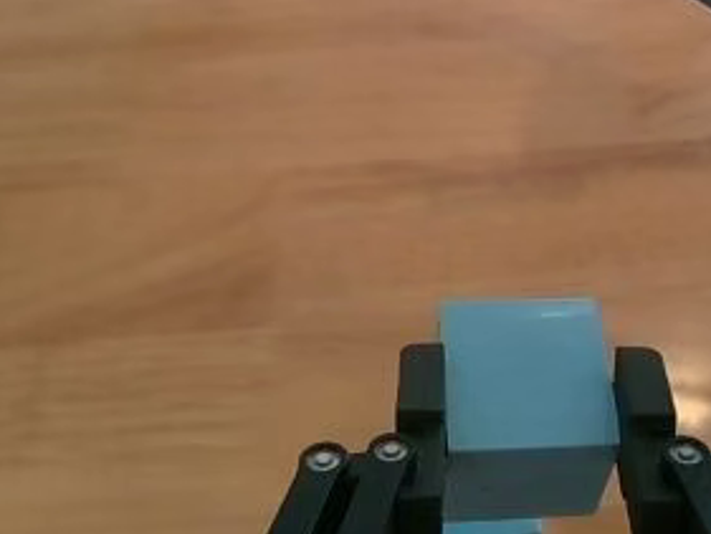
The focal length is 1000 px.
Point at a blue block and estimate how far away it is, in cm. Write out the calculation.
Pixel: (527, 370)
Endpoints: (526, 302), (532, 515)
Apparent size = sqrt((532 - 526)^2 + (515 - 302)^2) = 213 px
Physical size ≈ 4.0 cm
Depth = focal length * physical size / apparent size = 1000 * 4.0 / 213 = 18.8 cm
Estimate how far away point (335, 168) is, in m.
0.40
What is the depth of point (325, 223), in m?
0.37
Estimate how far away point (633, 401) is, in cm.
16.7
